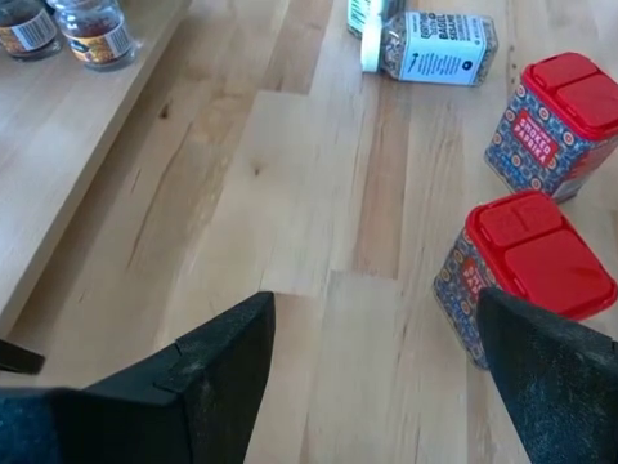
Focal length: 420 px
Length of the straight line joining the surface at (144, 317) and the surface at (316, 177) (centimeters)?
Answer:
The distance is about 15.1 centimeters.
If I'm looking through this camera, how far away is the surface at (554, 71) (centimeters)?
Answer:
24.8 centimeters from the camera.
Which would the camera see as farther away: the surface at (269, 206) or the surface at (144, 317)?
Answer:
The surface at (269, 206) is the farther one.
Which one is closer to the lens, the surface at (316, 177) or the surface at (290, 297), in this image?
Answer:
That's the surface at (290, 297).
